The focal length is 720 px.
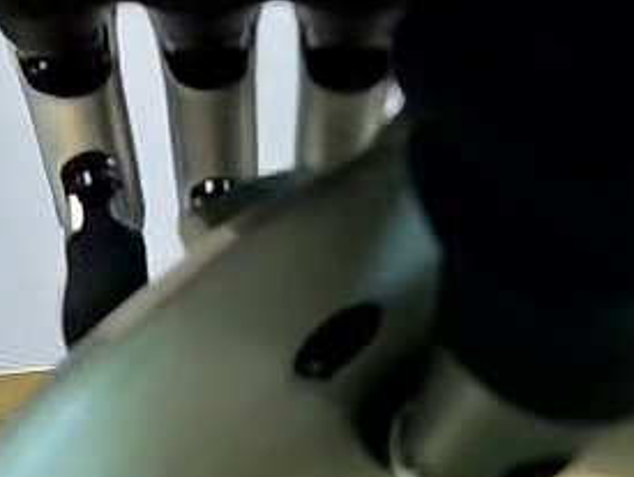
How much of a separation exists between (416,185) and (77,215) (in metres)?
0.106

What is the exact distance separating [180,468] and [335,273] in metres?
0.034

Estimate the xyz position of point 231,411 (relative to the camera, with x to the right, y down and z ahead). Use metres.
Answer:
(-0.011, 0.022, 0.088)

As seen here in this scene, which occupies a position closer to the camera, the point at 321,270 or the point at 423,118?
the point at 423,118

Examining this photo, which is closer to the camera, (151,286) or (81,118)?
(151,286)

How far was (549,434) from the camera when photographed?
0.072 metres

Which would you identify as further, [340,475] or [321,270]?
[340,475]

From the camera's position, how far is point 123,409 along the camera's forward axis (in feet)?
0.259

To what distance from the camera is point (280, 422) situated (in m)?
0.094

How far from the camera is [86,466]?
0.260ft

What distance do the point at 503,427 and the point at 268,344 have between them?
29 millimetres

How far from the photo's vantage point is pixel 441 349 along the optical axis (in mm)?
73

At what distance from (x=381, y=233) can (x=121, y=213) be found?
0.078 metres

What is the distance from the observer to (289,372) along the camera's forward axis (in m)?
0.088

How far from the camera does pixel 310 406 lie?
9.4 centimetres

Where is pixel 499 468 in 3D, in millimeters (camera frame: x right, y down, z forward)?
(21, 27, 79)

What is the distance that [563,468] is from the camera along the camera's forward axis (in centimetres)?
7.8
